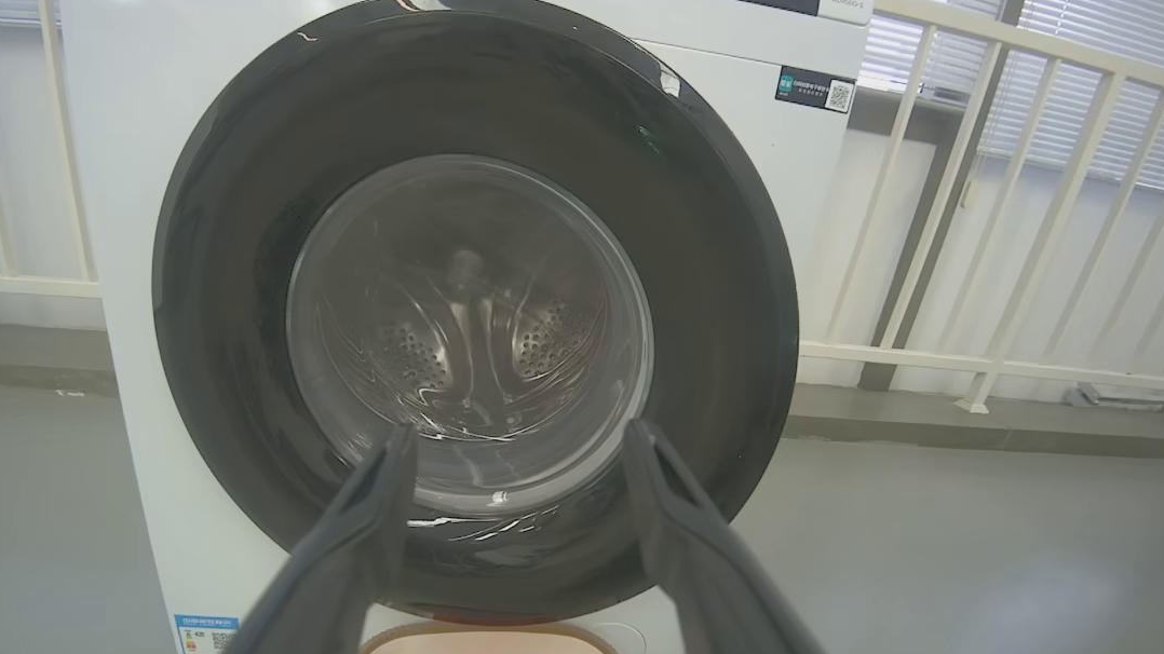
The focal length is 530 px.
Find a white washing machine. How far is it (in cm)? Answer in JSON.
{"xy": [456, 186], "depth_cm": 41.4}
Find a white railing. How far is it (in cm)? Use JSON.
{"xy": [939, 18], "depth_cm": 116.0}
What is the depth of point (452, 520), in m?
0.487
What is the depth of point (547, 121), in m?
0.361
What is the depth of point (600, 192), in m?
0.380
